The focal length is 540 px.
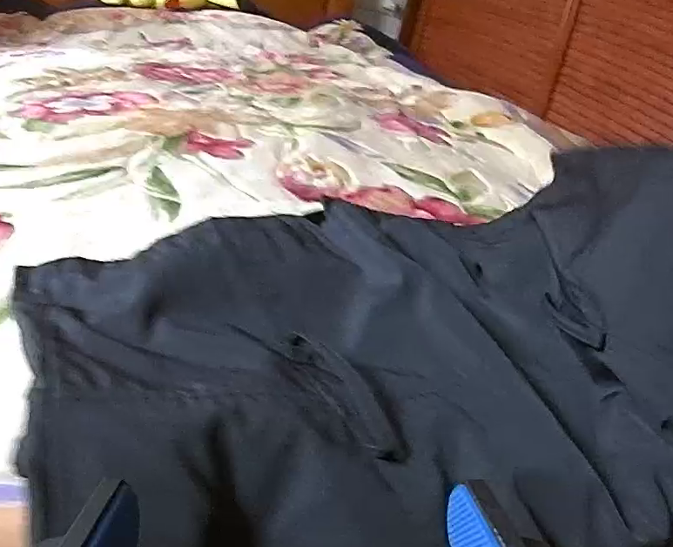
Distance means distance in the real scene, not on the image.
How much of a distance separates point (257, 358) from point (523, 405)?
12.8cm

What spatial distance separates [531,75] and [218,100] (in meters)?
0.846

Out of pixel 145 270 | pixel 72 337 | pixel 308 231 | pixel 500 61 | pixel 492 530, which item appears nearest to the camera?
pixel 492 530

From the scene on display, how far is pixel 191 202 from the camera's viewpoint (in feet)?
1.469

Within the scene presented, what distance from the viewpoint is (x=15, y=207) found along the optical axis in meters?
0.379

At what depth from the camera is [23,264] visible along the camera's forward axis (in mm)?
314

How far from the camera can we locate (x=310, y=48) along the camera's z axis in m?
1.418

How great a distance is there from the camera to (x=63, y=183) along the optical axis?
17.05 inches

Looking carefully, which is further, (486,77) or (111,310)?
(486,77)

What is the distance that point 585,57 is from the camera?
1.078 m

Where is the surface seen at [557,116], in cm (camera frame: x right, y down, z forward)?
(52.7, -38.8, 117.8)

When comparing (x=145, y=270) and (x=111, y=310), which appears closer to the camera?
(x=111, y=310)

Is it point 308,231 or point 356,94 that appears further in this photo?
point 356,94

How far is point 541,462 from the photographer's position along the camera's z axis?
0.687 ft

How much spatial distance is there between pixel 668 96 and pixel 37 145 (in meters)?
1.078

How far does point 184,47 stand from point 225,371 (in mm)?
1202

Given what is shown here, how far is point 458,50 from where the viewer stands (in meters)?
1.497

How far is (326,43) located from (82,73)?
86.4 cm

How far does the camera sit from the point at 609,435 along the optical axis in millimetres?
218

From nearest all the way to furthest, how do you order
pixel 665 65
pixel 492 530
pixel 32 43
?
pixel 492 530 < pixel 665 65 < pixel 32 43

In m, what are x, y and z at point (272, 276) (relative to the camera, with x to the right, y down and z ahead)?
(-0.038, 0.002, 0.318)

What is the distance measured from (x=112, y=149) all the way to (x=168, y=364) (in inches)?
14.79

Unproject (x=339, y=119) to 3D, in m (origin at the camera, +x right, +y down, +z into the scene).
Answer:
(0.006, -0.225, 0.766)
